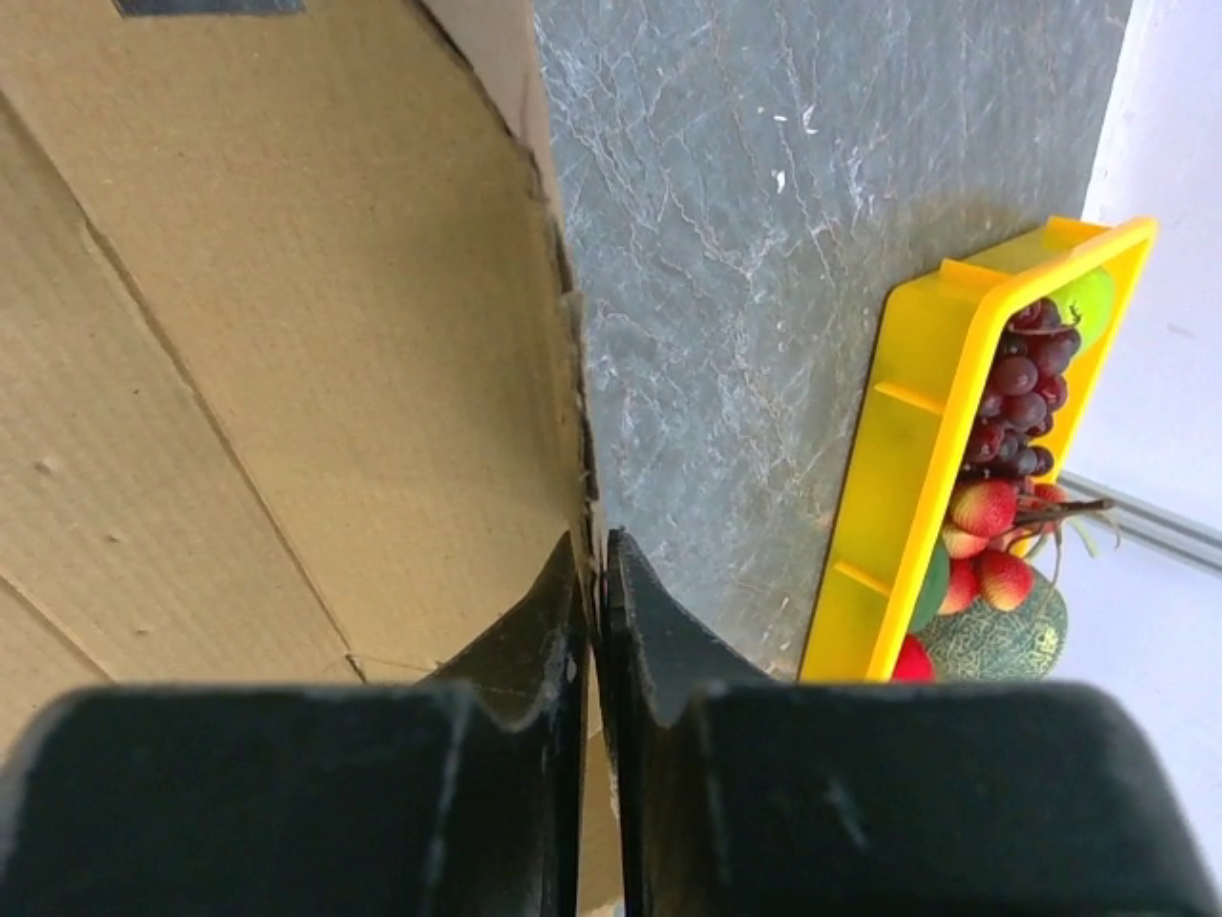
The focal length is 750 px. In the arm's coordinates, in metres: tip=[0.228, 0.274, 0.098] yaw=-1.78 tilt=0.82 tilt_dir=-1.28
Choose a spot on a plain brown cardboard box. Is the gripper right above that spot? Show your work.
Plain brown cardboard box: at (291, 377)
Spot straight below the gripper: (380, 411)
Gap right in the image ≈ -0.022 m
Gap up in the image ≈ 0.018 m
Image right, in the arm's axes = (cos(yaw), sin(yaw)) = (cos(-1.78), sin(-1.78)) = (-0.208, -0.978)
Image up, in the arm's axes = (-sin(yaw), cos(yaw)) = (0.978, -0.208)
Move = gap right * image right + gap up * image up = -0.022 * (-0.208, -0.978) + 0.018 * (0.978, -0.208) = (0.022, 0.018) m
New position = tip + move = (0.228, 0.274) + (0.022, 0.018) = (0.250, 0.292) m
Distance to move = sqrt(0.022^2 + 0.018^2) = 0.028 m
Lined up (within 0.02 m)? 0.028 >= 0.02, so no
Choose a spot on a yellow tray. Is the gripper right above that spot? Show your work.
Yellow tray: at (944, 319)
Spot straight below the gripper: (380, 411)
Gap right in the image ≈ 0.278 m
Gap up in the image ≈ -0.033 m (measured parallel to the ground, though from here the point appears above the landing spot)
Image right, in the arm's axes = (cos(yaw), sin(yaw)) = (cos(-1.78), sin(-1.78)) = (-0.208, -0.978)
Image up, in the arm's axes = (-sin(yaw), cos(yaw)) = (0.978, -0.208)
Move = gap right * image right + gap up * image up = 0.278 * (-0.208, -0.978) + (-0.033) * (0.978, -0.208) = (-0.090, -0.265) m
New position = tip + move = (0.228, 0.274) + (-0.090, -0.265) = (0.138, 0.009) m
Distance to move = sqrt((-0.090)^2 + (-0.265)^2) = 0.280 m
Lined up (within 0.02 m)? 0.280 >= 0.02, so no
